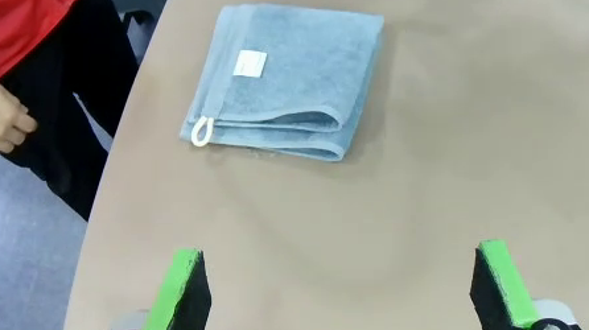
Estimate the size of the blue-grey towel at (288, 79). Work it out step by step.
Real span ≈ 18.8 cm
Edges: (202, 70), (368, 89)
Span in pixels = √((368 − 202)² + (89 − 70)²) = 167 px
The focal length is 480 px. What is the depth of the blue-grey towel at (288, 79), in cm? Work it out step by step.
Depth = focal length × real span / span in pixels = 480 × 18.8 / 167 = 54.0 cm
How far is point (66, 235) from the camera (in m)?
1.403
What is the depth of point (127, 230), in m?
0.449
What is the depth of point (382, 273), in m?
0.411
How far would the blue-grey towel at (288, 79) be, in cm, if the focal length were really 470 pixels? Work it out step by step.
Depth = focal length × real span / span in pixels = 470 × 18.8 / 167 = 52.9 cm
